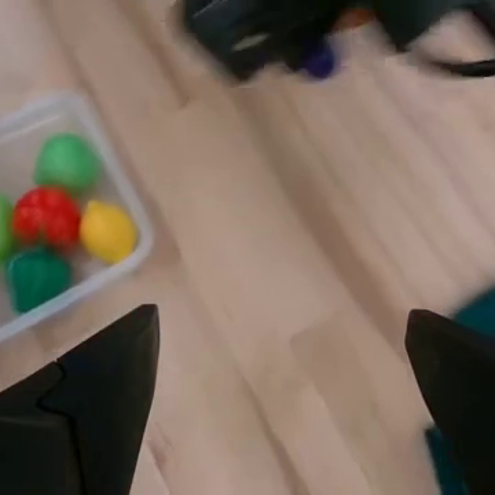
### Suppose the yellow lemon was the goal and the gripper had been traveling to the right as the camera sees it. Has it overshot or stopped short?
Overshot

### Which of the image's two halves, right or left, should you print if you want the yellow lemon out of the print?
Right

